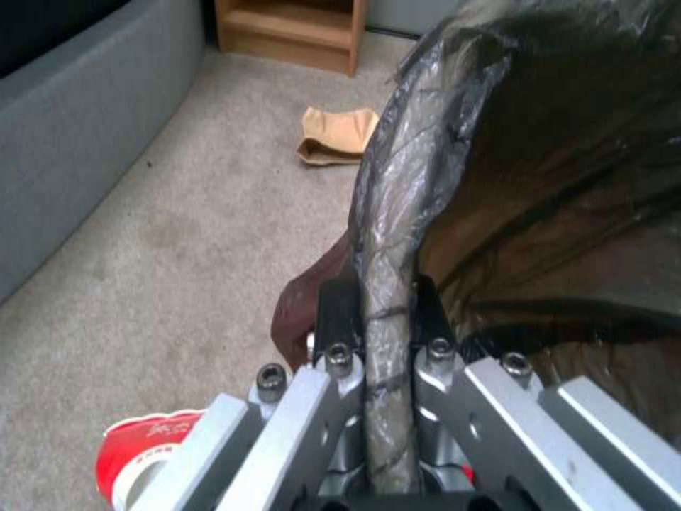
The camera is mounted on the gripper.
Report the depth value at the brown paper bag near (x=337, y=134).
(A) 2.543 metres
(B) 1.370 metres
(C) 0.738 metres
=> C
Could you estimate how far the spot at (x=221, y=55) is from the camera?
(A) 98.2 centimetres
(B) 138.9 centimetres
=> A
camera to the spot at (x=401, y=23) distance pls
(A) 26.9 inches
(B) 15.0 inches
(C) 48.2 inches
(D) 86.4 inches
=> C
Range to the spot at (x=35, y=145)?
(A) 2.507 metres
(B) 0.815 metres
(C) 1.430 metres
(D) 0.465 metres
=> D
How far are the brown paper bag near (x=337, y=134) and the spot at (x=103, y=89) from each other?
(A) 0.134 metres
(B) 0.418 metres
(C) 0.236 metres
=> B
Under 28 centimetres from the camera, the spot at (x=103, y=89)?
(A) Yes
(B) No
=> B
